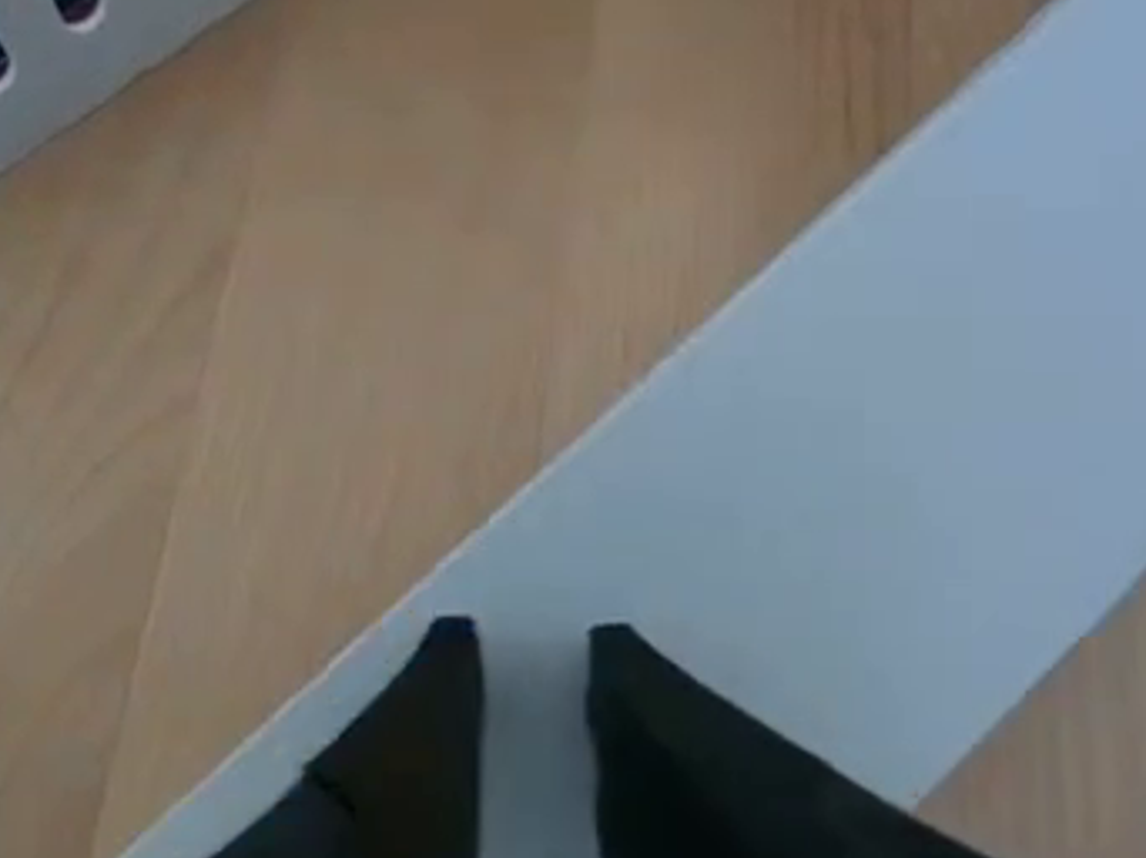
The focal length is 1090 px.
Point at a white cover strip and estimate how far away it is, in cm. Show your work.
Position in the image: (909, 460)
Edges: (722, 312), (1047, 665)
Span in pixels = sqrt((1047 - 722)^2 + (665 - 312)^2) = 480 px
Real span: about 5.0 cm
Depth = focal length * real span / span in pixels = 1090 * 5.0 / 480 = 11.4 cm
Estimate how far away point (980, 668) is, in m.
0.11
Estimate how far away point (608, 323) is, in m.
0.13
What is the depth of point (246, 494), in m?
0.12
